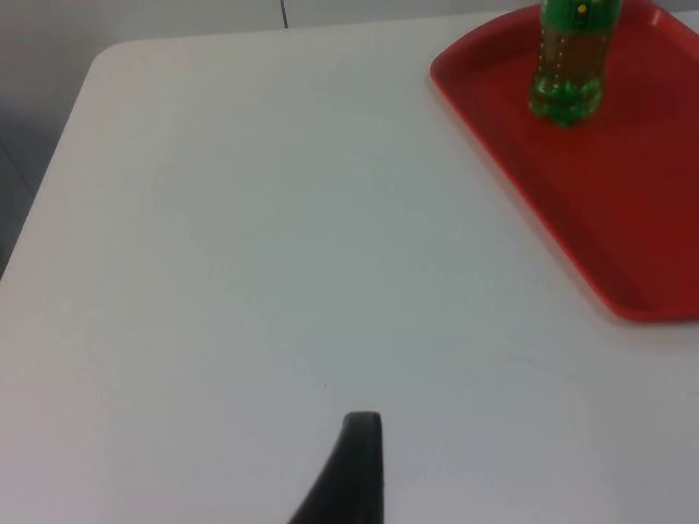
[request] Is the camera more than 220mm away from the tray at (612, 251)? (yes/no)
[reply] Yes.
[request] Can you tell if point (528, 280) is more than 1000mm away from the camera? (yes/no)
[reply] No.
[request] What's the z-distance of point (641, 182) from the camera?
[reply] Approx. 546mm.
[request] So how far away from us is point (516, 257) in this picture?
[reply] Approx. 507mm.
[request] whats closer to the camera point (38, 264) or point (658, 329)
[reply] Point (658, 329).
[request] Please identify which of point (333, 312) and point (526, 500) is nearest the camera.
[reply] Point (526, 500).
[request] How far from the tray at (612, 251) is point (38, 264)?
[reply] Approx. 447mm.
